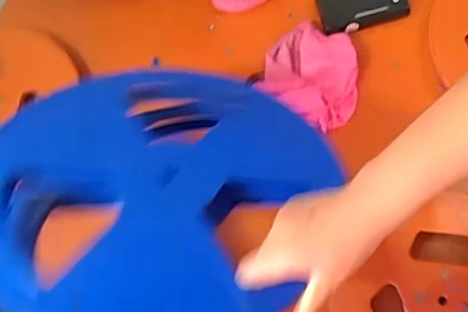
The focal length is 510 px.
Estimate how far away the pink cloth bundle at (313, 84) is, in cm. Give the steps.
Opposite edges: (269, 49), (356, 109)
Real size ≈ 15.3 cm
Size in the image = √((356 - 269)² + (109 - 49)²) = 106 px
Distance = focal length × real size / size in the image = 510 × 15.3 / 106 = 73.6 cm
